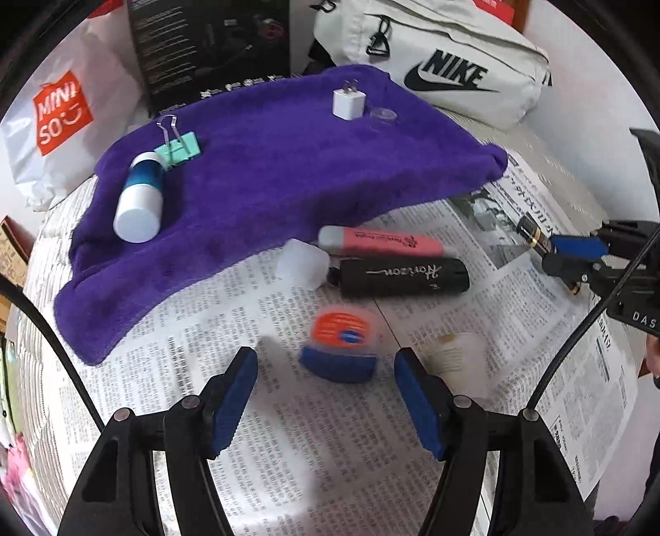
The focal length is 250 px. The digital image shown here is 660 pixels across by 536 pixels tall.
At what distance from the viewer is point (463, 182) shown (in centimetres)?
16.9

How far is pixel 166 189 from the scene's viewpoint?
176 mm

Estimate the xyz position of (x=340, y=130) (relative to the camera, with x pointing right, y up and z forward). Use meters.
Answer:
(0.014, 0.153, 0.215)

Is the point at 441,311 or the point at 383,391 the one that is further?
the point at 441,311

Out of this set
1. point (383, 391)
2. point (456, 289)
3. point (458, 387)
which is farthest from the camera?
point (456, 289)

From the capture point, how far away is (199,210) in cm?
16.5

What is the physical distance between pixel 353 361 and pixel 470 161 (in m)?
0.168

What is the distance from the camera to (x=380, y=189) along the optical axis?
144 mm

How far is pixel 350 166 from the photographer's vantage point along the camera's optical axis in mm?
188

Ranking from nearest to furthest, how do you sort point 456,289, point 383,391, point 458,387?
1. point 458,387
2. point 383,391
3. point 456,289

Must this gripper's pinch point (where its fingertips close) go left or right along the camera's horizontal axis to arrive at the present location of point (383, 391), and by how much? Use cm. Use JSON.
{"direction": "right", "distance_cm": 2.9}

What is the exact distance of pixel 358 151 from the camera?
199mm

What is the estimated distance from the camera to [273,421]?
11.0cm

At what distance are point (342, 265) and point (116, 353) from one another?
0.157 metres

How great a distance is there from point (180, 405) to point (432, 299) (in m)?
0.140

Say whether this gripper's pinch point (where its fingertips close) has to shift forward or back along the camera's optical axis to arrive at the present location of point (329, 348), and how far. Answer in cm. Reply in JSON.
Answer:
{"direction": "back", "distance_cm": 2.0}

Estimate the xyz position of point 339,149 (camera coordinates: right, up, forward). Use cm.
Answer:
(1.1, 12.0, 19.8)

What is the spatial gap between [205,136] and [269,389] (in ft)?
0.824

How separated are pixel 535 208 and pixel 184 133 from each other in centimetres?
38.4

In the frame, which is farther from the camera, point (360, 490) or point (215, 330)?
point (215, 330)

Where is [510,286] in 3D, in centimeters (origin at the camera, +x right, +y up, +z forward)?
(13.3, 0.0, 14.8)

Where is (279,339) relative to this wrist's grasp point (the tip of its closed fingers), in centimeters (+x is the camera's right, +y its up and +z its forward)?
(-2.5, 0.7, 0.1)

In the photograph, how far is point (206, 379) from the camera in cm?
11.9

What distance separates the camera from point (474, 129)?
0.850 ft

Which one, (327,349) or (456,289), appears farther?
(456,289)

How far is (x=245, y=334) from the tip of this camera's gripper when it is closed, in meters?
0.045

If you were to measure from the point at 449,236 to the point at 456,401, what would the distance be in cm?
13.2
